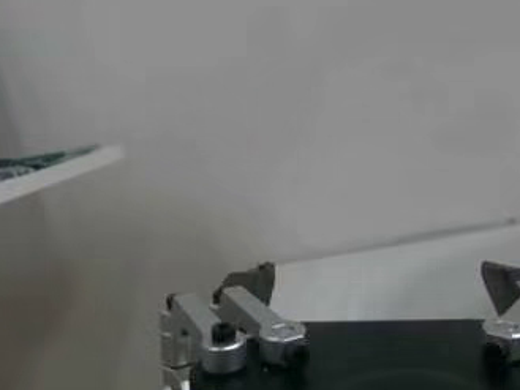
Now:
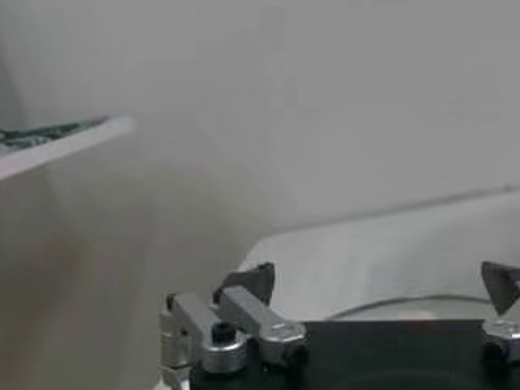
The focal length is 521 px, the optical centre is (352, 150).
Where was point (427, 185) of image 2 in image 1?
[426, 217]
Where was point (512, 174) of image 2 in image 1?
[515, 206]
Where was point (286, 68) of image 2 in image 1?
[282, 96]
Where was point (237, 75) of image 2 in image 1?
[233, 102]
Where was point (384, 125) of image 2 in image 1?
[382, 155]
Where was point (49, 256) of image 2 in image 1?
[40, 286]
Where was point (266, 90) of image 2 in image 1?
[261, 118]
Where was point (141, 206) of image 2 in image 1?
[134, 235]
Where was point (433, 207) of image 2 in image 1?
[433, 240]
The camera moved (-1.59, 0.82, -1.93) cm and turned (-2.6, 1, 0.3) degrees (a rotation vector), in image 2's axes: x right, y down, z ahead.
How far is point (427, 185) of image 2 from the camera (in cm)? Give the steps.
Same point in image 1: (426, 217)
Lens distortion: small
Without the rotation = (426, 217) rotated by (2.6, -1, -0.3) degrees = (417, 193)
Disparity in x = 417 − 427 = -10 px
Pixels from centre = 417 − 352 = 65 px
Depth = (focal length × move right − pixels from centre × move ahead) / disparity = (521 × (-1.59) − 65 × (-1.93)) / (-10) = (-828.39 − (-125.45)) / (-10) = -702.94 / (-10) = 70.3 cm
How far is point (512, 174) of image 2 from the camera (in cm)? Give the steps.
Same point in image 1: (515, 206)
Lens distortion: small
Without the rotation = (515, 206) rotated by (2.6, -1, -0.3) degrees = (505, 181)
Disparity in x = 505 − 512 = -7 px, too small to triangulate
Depth ≈ 68.6 cm
